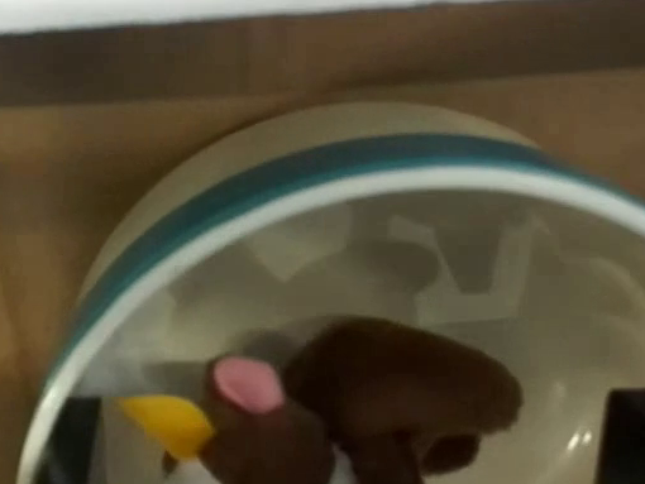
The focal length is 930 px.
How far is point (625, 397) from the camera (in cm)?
15.5
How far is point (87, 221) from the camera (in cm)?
18.7
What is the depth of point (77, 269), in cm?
19.2
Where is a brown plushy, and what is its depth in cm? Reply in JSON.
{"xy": [392, 393], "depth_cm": 16.5}
